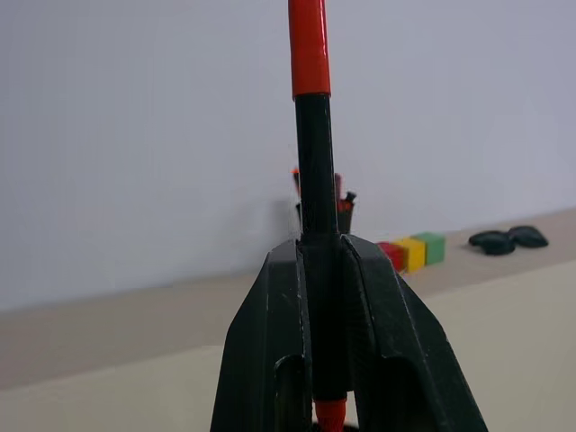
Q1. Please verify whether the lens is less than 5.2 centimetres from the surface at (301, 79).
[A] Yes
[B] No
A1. [B] No

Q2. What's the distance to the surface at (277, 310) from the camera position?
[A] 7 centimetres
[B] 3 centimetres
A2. [A] 7 centimetres

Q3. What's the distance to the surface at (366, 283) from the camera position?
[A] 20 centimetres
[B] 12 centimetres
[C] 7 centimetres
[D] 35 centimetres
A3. [C] 7 centimetres

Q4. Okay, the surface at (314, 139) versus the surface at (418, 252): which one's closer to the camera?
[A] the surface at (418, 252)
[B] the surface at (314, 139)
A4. [B] the surface at (314, 139)

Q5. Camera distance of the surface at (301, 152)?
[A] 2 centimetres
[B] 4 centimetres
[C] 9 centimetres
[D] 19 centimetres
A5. [C] 9 centimetres

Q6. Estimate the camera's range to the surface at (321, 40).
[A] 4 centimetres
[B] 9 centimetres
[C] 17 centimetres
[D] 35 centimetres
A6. [B] 9 centimetres

